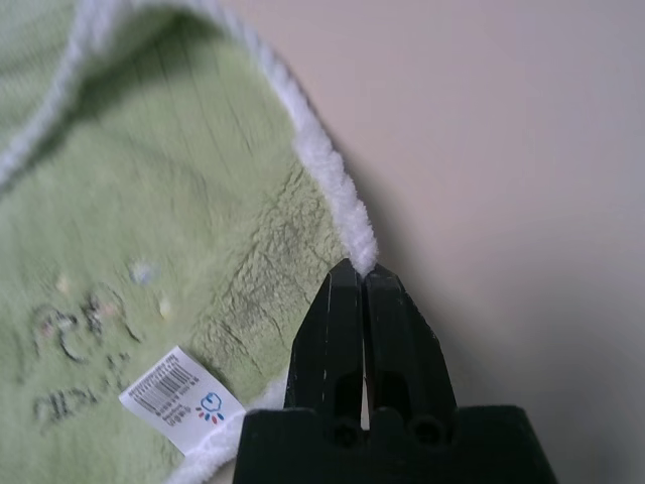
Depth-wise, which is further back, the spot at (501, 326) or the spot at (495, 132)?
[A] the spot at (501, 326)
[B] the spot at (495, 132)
[B] the spot at (495, 132)
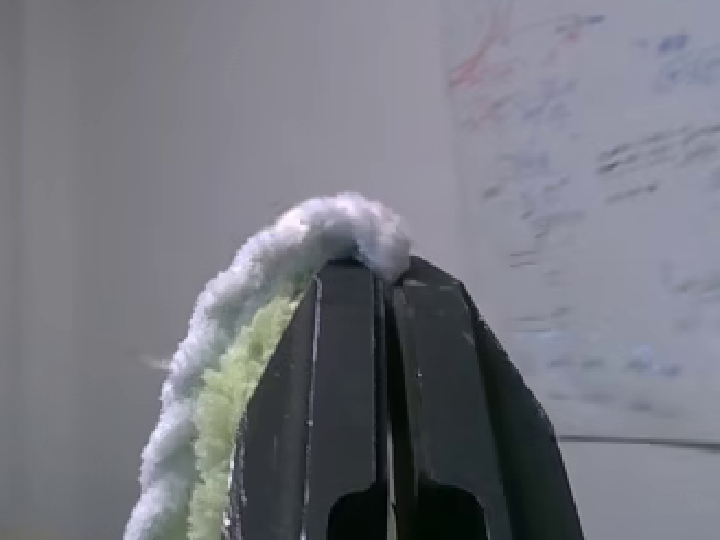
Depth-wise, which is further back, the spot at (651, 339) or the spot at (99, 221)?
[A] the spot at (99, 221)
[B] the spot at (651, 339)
[A] the spot at (99, 221)
